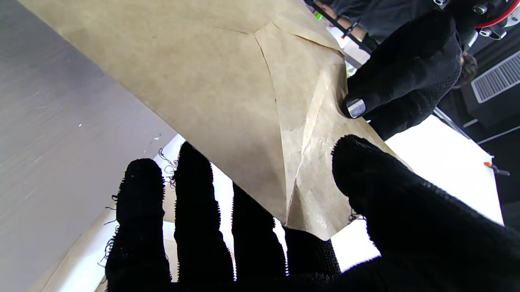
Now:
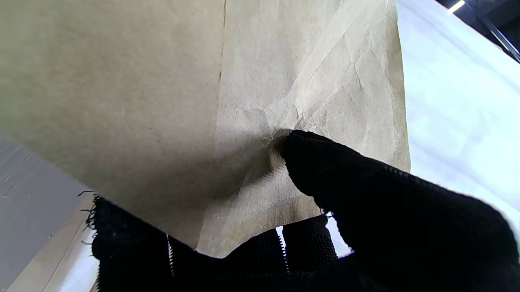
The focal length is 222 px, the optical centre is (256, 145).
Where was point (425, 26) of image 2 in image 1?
hidden
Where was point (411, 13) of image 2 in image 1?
hidden
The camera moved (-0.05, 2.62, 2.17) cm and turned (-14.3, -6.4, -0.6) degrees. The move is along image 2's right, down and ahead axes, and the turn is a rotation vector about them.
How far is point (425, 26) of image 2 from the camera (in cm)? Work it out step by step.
Same point in image 1: hidden, so can't triangulate
Estimated depth ≈ 78.1 cm
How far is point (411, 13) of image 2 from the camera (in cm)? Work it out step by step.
Same point in image 1: hidden, so can't triangulate
Estimated depth ≈ 77.8 cm
